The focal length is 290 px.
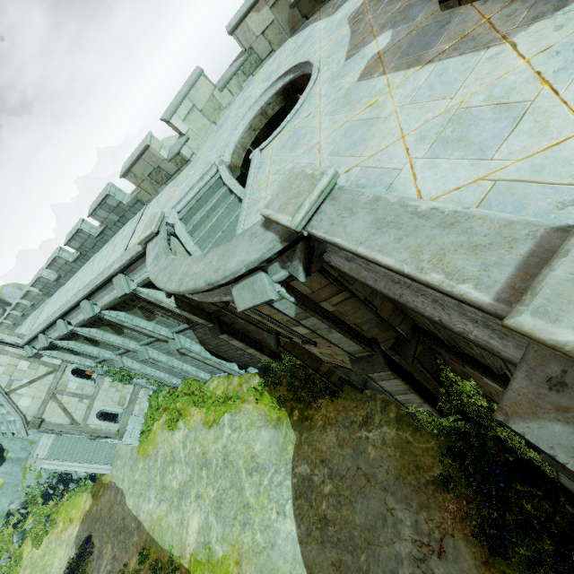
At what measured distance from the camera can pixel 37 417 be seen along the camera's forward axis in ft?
62.8

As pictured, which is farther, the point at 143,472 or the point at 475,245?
the point at 143,472

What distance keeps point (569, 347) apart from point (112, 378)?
2691cm

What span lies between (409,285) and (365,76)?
3.93 metres

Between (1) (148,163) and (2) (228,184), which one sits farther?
(1) (148,163)

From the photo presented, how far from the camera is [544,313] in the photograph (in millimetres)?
1537

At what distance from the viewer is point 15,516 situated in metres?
30.2

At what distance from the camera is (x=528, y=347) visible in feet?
6.51

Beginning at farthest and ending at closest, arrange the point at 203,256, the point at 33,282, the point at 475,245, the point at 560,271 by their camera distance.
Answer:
the point at 33,282 > the point at 203,256 > the point at 475,245 > the point at 560,271

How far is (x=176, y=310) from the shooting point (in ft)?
41.4

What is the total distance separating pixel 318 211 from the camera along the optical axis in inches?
147

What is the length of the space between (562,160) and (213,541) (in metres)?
18.9

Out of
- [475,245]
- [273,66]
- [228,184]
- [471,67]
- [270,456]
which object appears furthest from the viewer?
[270,456]

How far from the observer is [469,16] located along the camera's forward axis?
12.4ft

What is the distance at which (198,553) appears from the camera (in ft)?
47.3

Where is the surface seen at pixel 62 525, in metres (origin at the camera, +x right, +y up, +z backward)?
(-19.44, -20.60, -24.83)

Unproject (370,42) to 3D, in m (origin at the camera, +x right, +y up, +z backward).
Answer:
(1.57, 4.57, -5.37)

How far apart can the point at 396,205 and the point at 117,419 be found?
1115 inches

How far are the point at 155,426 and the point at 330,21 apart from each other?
25.9m

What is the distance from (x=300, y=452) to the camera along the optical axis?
1379 cm

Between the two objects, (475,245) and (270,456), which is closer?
(475,245)

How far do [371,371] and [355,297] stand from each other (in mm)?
3119

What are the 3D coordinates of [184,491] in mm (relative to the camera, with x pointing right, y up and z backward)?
(-6262, -12496, -17500)
